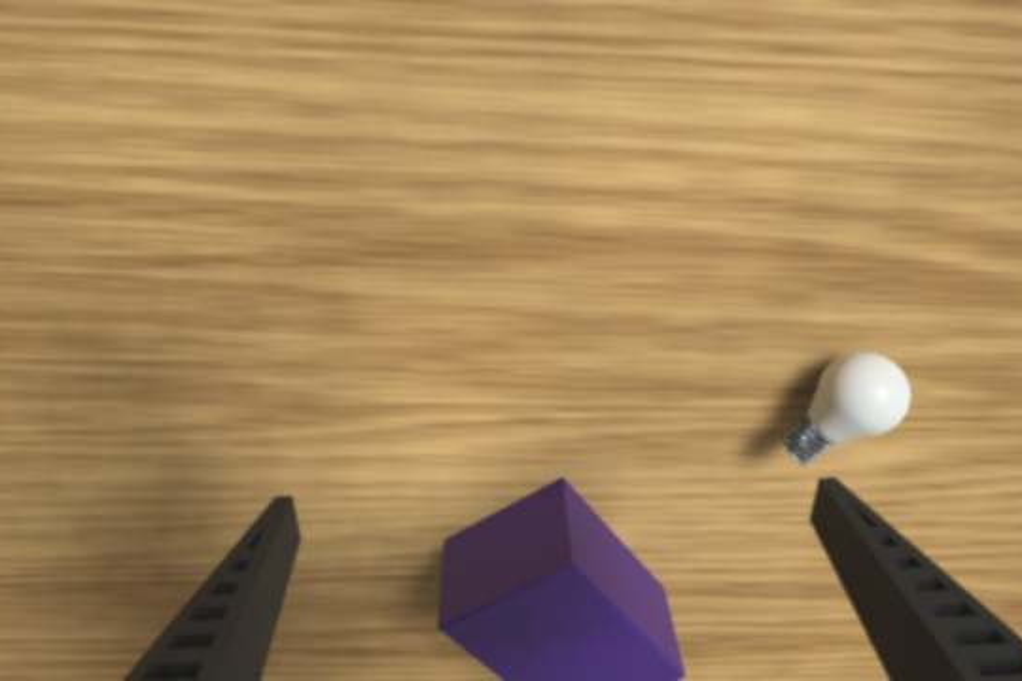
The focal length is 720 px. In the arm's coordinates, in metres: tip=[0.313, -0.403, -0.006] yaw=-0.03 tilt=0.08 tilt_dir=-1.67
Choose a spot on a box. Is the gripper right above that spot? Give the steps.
Box: at (555, 596)
Spot straight below the gripper: (538, 312)
Error right in the picture ≈ 0.004 m
Error up in the picture ≈ -0.075 m
Picture right, in the arm's axes = (cos(yaw), sin(yaw)) = (cos(-0.03), sin(-0.03)) = (1.000, -0.030)
Picture up, in the arm's axes = (-sin(yaw), cos(yaw)) = (0.030, 1.000)
Move = error right · picture right + error up · picture up = 0.004 · (1.000, -0.030) + (-0.075) · (0.030, 1.000) = (0.002, -0.075) m
Goal = tip + move = (0.313, -0.403) + (0.002, -0.075) = (0.315, -0.478) m
Length of the move = √(0.002² + (-0.075)²) = 0.075 m
Lined up (within 0.02 m)? 0.075 ≥ 0.02, so no
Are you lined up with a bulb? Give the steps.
Bulb: at (848, 405)
Spot straight below the gripper: (538, 312)
Error right in the picture ≈ 0.084 m
Error up in the picture ≈ -0.020 m
Picture right, in the arm's axes = (cos(yaw), sin(yaw)) = (cos(-0.03), sin(-0.03)) = (1.000, -0.030)
Picture up, in the arm's axes = (-sin(yaw), cos(yaw)) = (0.030, 1.000)
Move = error right · picture right + error up · picture up = 0.084 · (1.000, -0.030) + (-0.020) · (0.030, 1.000) = (0.083, -0.023) m
Goal = tip + move = (0.313, -0.403) + (0.083, -0.023) = (0.396, -0.426) m
Length of the move = √(0.083² + (-0.023)²) = 0.086 m
Lined up (within 0.02 m)? 0.086 ≥ 0.02, so no
